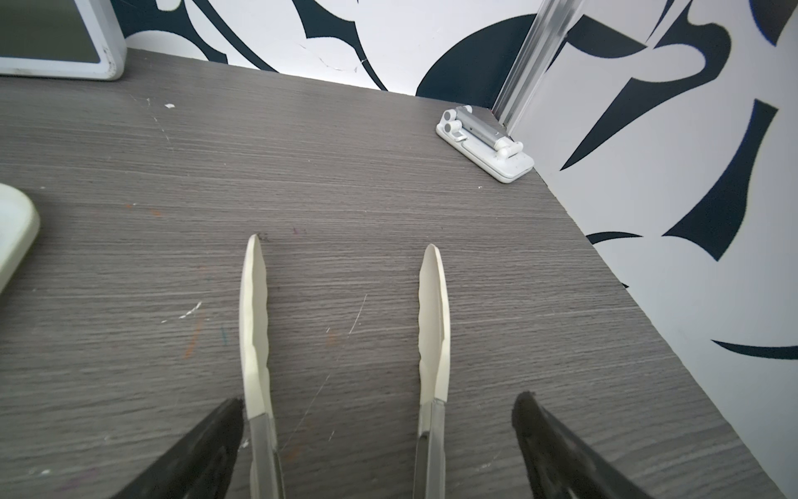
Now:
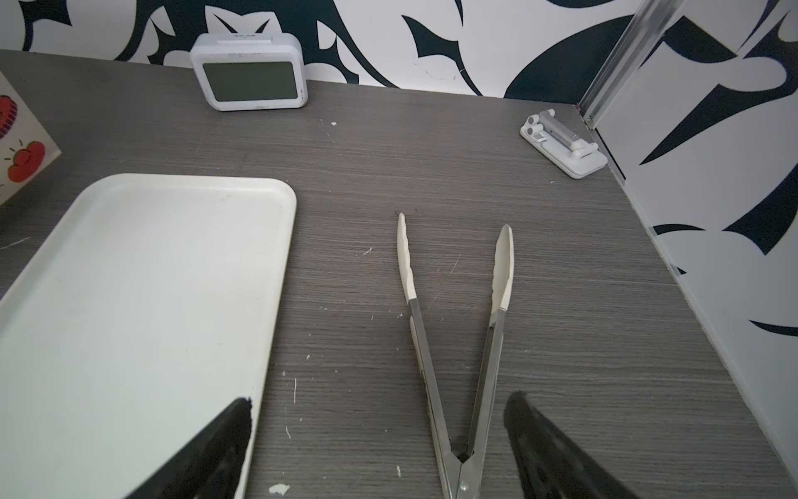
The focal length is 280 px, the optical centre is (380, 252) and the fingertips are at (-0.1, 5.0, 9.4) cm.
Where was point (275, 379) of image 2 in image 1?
out of view
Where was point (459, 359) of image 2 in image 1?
out of view
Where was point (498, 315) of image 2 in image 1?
[432, 412]
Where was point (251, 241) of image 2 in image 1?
out of view
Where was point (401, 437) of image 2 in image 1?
out of view
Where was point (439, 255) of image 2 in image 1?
[329, 302]
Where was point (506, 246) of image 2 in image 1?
[434, 278]
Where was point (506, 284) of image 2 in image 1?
[441, 349]
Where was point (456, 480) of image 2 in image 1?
out of view
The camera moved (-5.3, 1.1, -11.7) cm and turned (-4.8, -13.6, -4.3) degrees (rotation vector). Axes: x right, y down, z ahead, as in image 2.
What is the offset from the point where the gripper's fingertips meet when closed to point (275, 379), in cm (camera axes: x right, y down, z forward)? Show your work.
Match in image 1: out of view, so can't triangulate
Estimated depth ≈ 22.3 cm
Right of the camera ≈ -8.3 cm
Down from the camera ≈ 9.4 cm
From the fingertips = (right, down, depth) − fingertips = (-8.3, 9.4, 22.3) − (-0.1, 5.0, 9.4) = (-8.2, 4.4, 12.9) cm
Would closing now pinch that exact spot? no
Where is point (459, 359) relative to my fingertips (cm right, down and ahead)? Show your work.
Match in image 1: out of view, so can't triangulate
Estimated depth ≈ 24.0 cm
Right of the camera ≈ 6.8 cm
Down from the camera ≈ 8.6 cm
From the fingertips = (right, down, depth) − fingertips = (6.8, 8.6, 24.0) − (-0.1, 5.0, 9.4) = (6.9, 3.6, 14.6) cm
Would closing now pinch that exact spot? no
